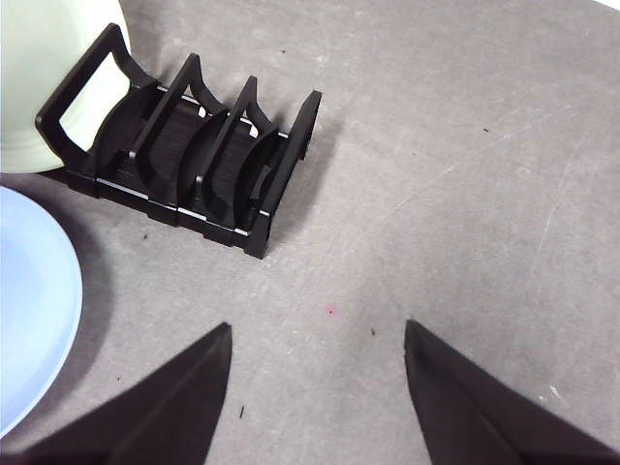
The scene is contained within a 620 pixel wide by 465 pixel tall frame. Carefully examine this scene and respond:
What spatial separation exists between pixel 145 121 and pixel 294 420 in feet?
0.92

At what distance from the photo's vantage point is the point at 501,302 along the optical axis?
381 millimetres

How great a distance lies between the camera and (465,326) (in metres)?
0.37

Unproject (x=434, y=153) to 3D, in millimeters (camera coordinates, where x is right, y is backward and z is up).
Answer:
(117, -438, 78)

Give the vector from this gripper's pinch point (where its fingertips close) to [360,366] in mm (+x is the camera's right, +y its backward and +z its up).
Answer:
(32, -215, -75)

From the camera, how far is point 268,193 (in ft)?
0.98

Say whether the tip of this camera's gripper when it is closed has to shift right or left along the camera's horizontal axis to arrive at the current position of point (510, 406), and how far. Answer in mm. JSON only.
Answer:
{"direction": "right", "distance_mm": 33}

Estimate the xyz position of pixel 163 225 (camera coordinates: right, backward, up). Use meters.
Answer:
(-0.126, -0.357, 0.005)

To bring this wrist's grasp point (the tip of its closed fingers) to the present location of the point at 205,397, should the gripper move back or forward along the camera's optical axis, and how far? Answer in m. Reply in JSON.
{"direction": "back", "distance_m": 0.024}

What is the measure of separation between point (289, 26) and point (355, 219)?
0.778 feet

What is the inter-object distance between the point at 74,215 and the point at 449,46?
0.43 metres

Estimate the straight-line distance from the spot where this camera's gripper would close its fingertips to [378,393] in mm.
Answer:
233

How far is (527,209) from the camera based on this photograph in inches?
16.89

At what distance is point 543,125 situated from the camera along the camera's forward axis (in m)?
0.48

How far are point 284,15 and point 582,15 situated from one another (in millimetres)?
408

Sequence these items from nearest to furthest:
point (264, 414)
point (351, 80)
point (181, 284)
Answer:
1. point (264, 414)
2. point (181, 284)
3. point (351, 80)

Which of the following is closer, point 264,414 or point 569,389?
point 264,414

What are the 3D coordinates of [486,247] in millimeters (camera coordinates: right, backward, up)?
(155, -403, -15)

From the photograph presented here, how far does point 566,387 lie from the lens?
36.0 cm

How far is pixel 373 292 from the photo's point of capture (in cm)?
36.5

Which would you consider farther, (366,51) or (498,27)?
(498,27)

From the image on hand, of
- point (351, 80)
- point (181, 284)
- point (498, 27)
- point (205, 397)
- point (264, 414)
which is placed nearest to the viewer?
point (205, 397)

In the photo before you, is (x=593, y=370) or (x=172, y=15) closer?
(x=593, y=370)

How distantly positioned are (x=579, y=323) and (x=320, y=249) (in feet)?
0.78

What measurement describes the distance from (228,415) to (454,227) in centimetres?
25.2

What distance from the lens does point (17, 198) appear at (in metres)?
0.31

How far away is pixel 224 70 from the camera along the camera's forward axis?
43.6cm
